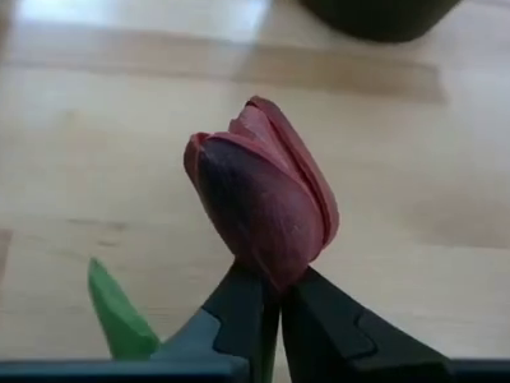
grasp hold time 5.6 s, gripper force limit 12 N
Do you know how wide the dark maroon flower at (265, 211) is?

Roughly 0.026 m.

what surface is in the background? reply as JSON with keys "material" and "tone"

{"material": "wood", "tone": "light"}

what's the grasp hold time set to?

5.6 s

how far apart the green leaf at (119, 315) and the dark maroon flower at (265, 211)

Roughly 0.073 m.

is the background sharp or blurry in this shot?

The background is blurry, with the wood grain looking soft.

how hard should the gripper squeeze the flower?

very lightly, petals and stem crush easily

